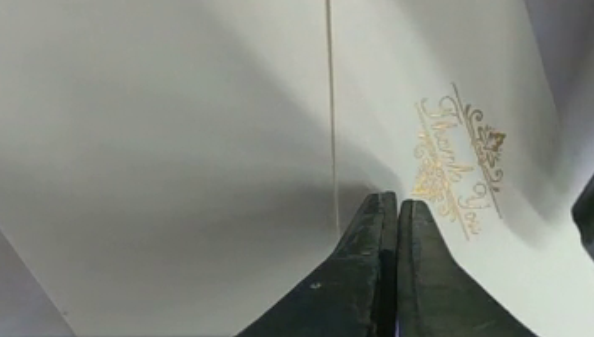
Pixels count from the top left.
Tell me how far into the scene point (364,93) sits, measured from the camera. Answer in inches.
5.7 in or so.
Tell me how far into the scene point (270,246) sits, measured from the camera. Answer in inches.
5.8 in or so.
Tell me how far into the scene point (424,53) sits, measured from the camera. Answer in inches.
5.8 in or so.
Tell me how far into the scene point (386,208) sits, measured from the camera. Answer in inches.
5.3 in or so.
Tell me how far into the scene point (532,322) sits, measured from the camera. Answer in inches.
7.1 in or so.
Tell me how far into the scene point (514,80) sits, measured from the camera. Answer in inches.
6.2 in or so.
